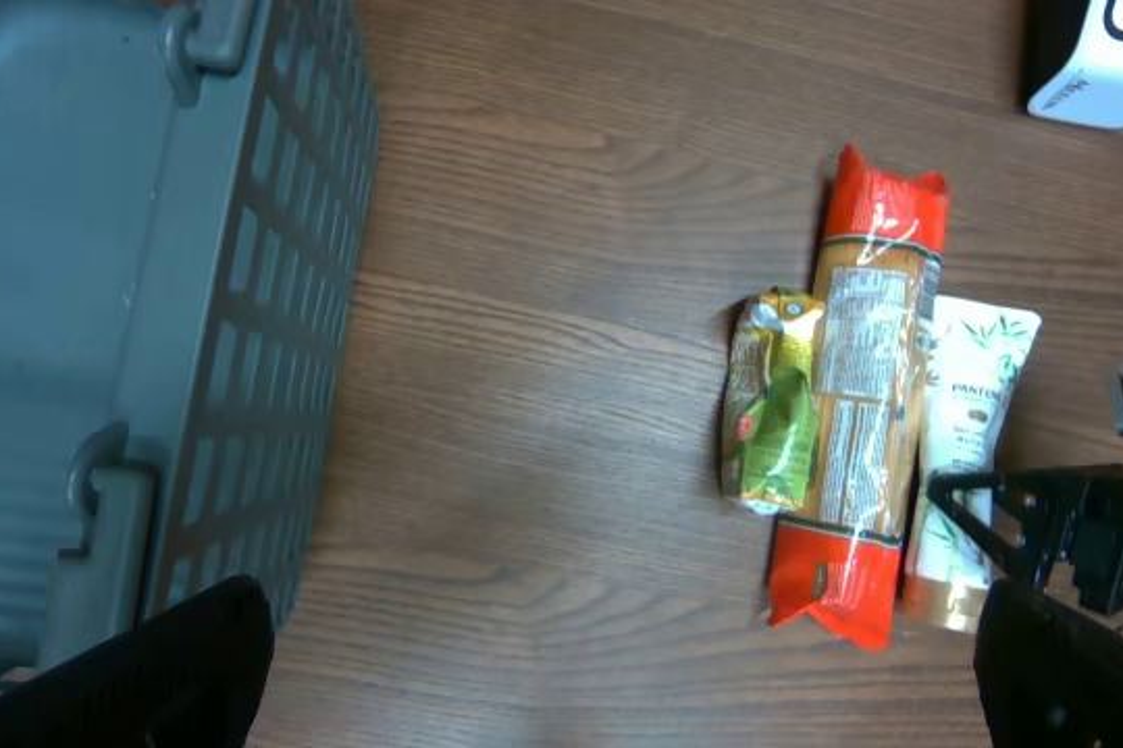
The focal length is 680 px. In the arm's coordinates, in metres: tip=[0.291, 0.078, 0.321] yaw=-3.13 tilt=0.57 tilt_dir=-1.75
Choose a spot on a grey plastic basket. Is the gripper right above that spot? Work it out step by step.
Grey plastic basket: pixel (92, 397)
Where the gripper would land: (546, 483)
Offset right in the image: about -0.269 m
Offset up in the image: about 0.048 m
Image right, in the arm's axes = (cos(yaw), sin(yaw)) = (cos(-3.13), sin(-3.13)) = (-1.000, -0.012)
Image up, in the arm's axes = (-sin(yaw), cos(yaw)) = (0.012, -1.000)
Move = offset right * image right + offset up * image up = -0.269 * (-1.000, -0.012) + 0.048 * (0.012, -1.000) = (0.270, -0.045) m
New position = tip + move = (0.291, 0.078) + (0.270, -0.045) = (0.561, 0.033) m
Distance to move = sqrt(0.270^2 + (-0.045)^2) = 0.274 m
Lined up (within 0.02 m)? 0.274 >= 0.02, so no
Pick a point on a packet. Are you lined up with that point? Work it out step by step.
Packet: pixel (876, 277)
Where the gripper would land: (546, 483)
Offset right in the image: about 0.198 m
Offset up in the image: about 0.129 m
Image right, in the arm's axes = (cos(yaw), sin(yaw)) = (cos(-3.13), sin(-3.13)) = (-1.000, -0.012)
Image up, in the arm's axes = (-sin(yaw), cos(yaw)) = (0.012, -1.000)
Move = offset right * image right + offset up * image up = 0.198 * (-1.000, -0.012) + 0.129 * (0.012, -1.000) = (-0.196, -0.131) m
New position = tip + move = (0.291, 0.078) + (-0.196, -0.131) = (0.095, -0.053) m
Distance to move = sqrt((-0.196)^2 + (-0.131)^2) = 0.236 m
Lined up (within 0.02 m)? 0.236 >= 0.02, so no
